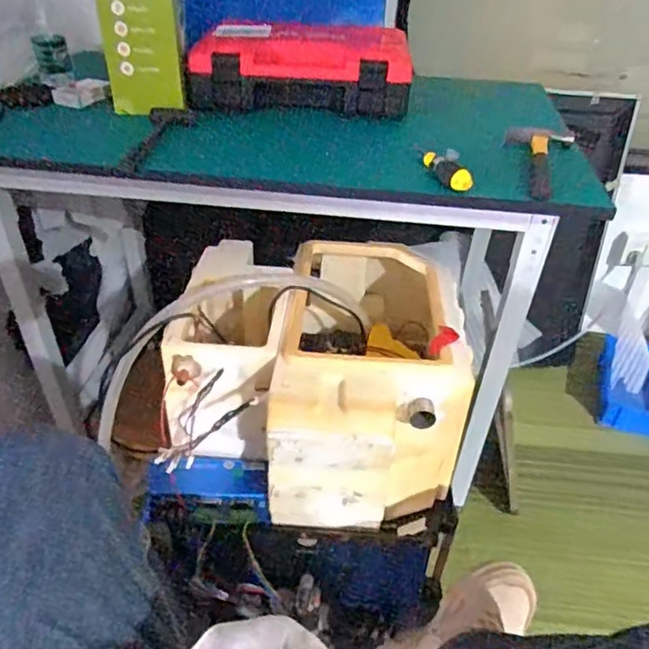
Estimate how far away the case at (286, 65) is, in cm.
99.5
